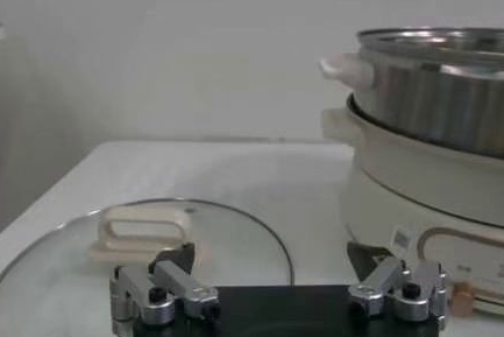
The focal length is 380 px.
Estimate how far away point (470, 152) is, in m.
0.284
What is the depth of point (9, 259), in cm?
40.2
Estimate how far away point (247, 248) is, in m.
0.420
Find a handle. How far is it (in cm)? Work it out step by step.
Pixel: (343, 67)
Opposite edges: (321, 71), (373, 71)
Size in pixels = 373 − 321 = 52 px
True size ≈ 4.7 cm
Distance = focal length × true size / size in pixels = 380 × 4.7 / 52 = 34.3 cm
